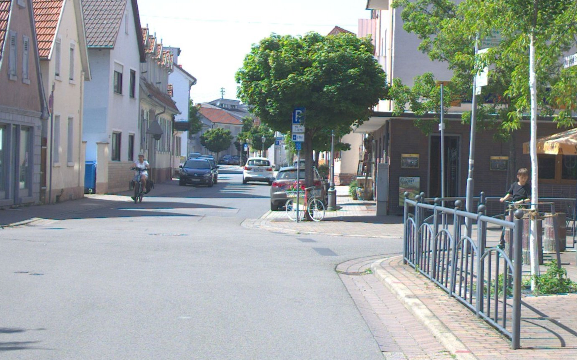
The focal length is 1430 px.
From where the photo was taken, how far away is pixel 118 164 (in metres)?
56.8

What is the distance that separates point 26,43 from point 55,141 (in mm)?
5156

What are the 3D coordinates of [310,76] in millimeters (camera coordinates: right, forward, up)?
(570, 36972, 2658)

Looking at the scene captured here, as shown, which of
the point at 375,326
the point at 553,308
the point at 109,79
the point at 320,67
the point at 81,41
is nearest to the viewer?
the point at 375,326

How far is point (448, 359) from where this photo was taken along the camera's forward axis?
34.8 feet

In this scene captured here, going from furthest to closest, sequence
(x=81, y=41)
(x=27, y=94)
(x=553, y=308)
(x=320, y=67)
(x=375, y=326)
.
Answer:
(x=81, y=41), (x=27, y=94), (x=320, y=67), (x=553, y=308), (x=375, y=326)

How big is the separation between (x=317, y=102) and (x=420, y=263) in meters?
16.5

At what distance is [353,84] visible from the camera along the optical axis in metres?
37.0

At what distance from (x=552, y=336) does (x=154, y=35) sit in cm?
5459

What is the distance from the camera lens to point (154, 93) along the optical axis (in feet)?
218

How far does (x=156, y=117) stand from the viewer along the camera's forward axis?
68575mm

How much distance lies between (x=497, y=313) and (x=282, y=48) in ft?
83.7

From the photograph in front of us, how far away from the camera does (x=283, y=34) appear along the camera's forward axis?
3893cm

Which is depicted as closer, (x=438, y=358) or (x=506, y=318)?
(x=438, y=358)

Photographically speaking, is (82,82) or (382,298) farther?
(82,82)

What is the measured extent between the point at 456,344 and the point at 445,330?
1050mm

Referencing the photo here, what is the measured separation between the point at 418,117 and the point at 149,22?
2617 centimetres

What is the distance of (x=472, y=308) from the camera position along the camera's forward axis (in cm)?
1387

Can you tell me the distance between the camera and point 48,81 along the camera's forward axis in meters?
43.3

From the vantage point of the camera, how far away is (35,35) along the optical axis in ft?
136

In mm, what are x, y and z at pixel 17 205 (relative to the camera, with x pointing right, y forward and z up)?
(-7420, 39414, -700)

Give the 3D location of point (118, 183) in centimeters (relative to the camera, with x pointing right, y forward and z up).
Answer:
(-673, 5683, -13)

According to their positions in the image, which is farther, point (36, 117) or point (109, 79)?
point (109, 79)
